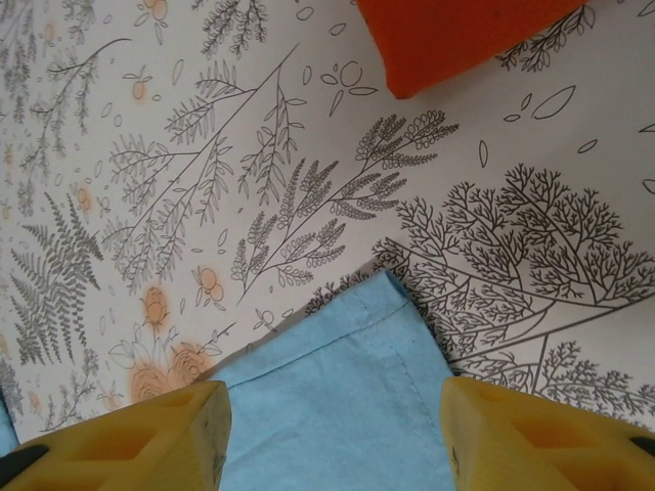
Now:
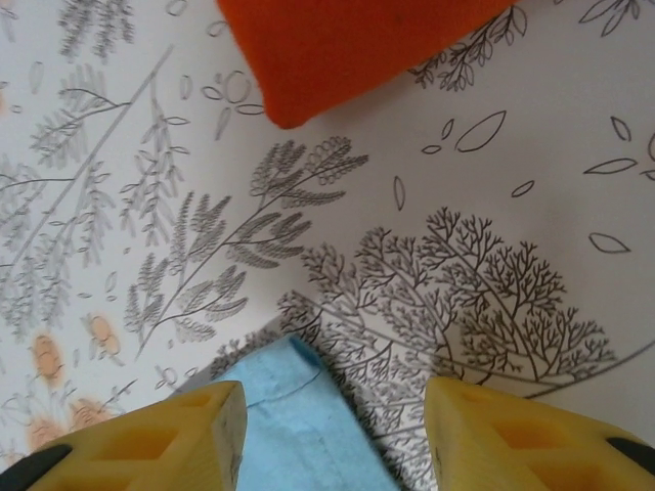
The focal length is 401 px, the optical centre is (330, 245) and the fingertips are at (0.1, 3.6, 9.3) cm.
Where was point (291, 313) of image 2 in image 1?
[383, 256]
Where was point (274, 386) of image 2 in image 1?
[367, 315]
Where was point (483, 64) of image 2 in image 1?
[558, 50]
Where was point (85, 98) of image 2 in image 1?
[218, 87]
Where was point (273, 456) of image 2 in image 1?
[358, 382]
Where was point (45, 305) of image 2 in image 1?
[160, 260]
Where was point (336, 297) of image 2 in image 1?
[424, 241]
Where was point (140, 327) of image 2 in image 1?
[245, 276]
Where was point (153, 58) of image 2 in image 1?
[280, 54]
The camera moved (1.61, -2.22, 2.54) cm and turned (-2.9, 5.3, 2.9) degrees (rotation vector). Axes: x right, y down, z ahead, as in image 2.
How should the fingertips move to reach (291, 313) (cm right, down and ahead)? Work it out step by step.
In image 1: (383, 256)
Lens distortion: small
With the camera's turn undone = (383, 256) rotated by (2.9, -5.3, -2.9) degrees = (346, 234)
Parallax in y = 234 - 313 = -79 px
Pixels from centre = 234 - 245 = -11 px
Depth = (focal length * move down - pixels from centre * move ahead) / parallax = (401 * (-2.22) - (-11) * 2.54) / (-79) = (-890.22 - (-27.94)) / (-79) = -862.28 / (-79) = 10.9 cm
Right of the camera = (x - centre x) * depth / focal length = (291 - 330) * 10.9 / 401 = -1.1 cm
Down from the camera = (y - centre y) * depth / focal length = (313 - 245) * 10.9 / 401 = 1.8 cm
Offset = (right, down, depth) - fingertips = (-1.1, 1.8, 10.9) - (0.1, 3.6, 9.3) = (-1.2, -1.8, 1.6) cm
If I closed now, would that point be between the fingertips? no
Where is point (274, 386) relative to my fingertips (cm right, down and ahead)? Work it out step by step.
In image 1: (367, 315)
Lens distortion: small
With the camera's turn undone = (367, 315) rotated by (2.9, -5.3, -2.9) degrees = (333, 293)
Parallax in y = 293 - 386 = -93 px
Pixels from centre = 293 - 245 = 48 px
Depth = (focal length * move down - pixels from centre * move ahead) / parallax = (401 * (-2.22) - 48 * 2.54) / (-93) = (-890.22 - 121.92) / (-93) = -1012.14 / (-93) = 10.9 cm
Right of the camera = (x - centre x) * depth / focal length = (274 - 330) * 10.9 / 401 = -1.5 cm
Down from the camera = (y - centre y) * depth / focal length = (386 - 245) * 10.9 / 401 = 3.8 cm
Offset = (right, down, depth) - fingertips = (-1.5, 3.8, 10.9) - (0.1, 3.6, 9.3) = (-1.6, 0.2, 1.6) cm
If I closed now, would that point be between the fingertips? maybe
